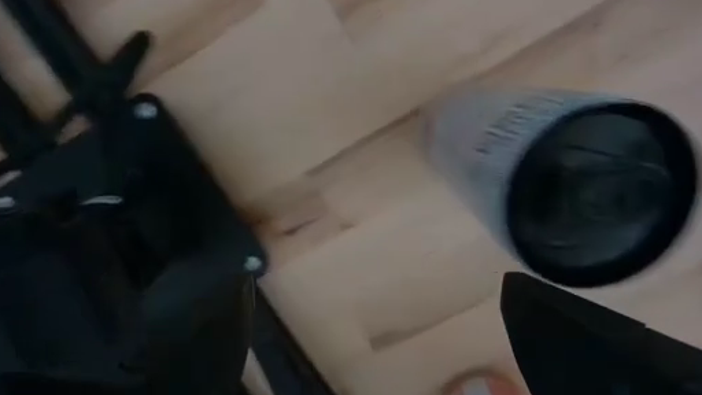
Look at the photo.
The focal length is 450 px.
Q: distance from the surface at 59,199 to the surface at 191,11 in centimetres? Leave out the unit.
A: 13
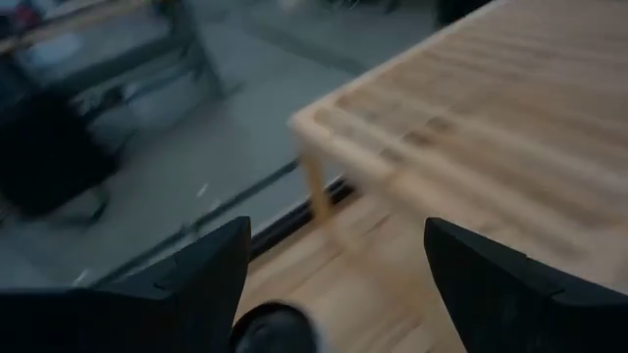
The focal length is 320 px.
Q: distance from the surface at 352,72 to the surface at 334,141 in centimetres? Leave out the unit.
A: 233
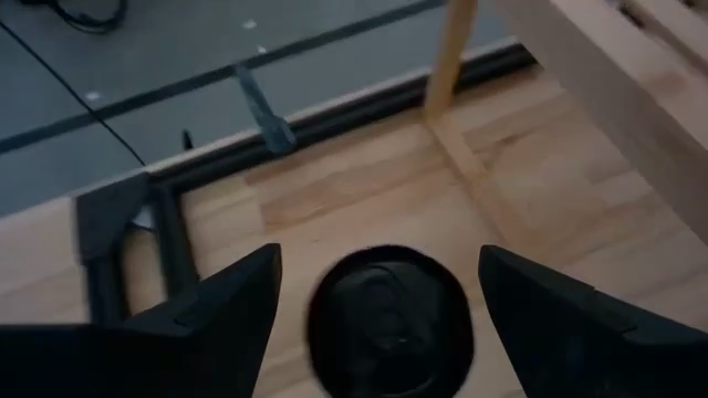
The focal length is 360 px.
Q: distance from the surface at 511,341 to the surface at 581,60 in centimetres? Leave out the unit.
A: 12
